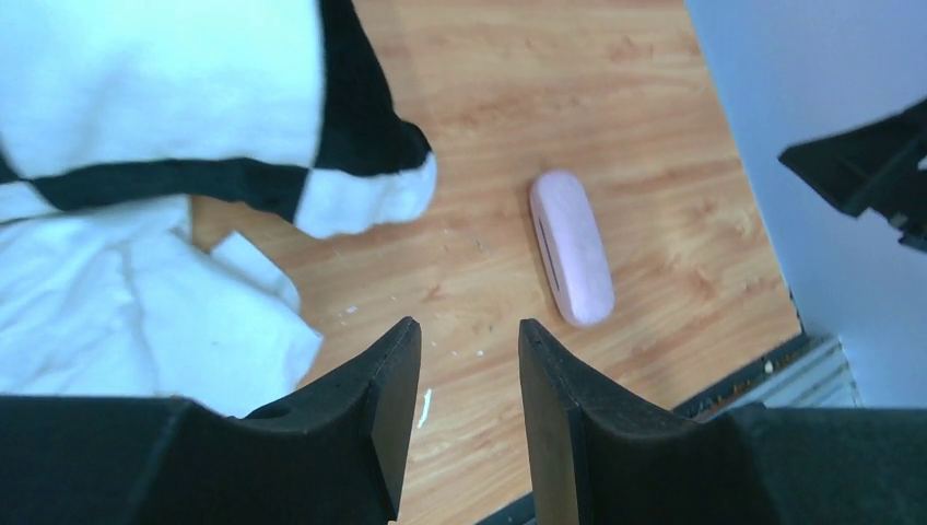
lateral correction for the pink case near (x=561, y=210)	right 84 mm
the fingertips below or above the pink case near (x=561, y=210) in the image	below
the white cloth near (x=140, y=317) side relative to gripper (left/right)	left
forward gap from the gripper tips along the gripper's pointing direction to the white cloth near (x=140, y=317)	84 mm
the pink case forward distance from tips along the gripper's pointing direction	261 mm
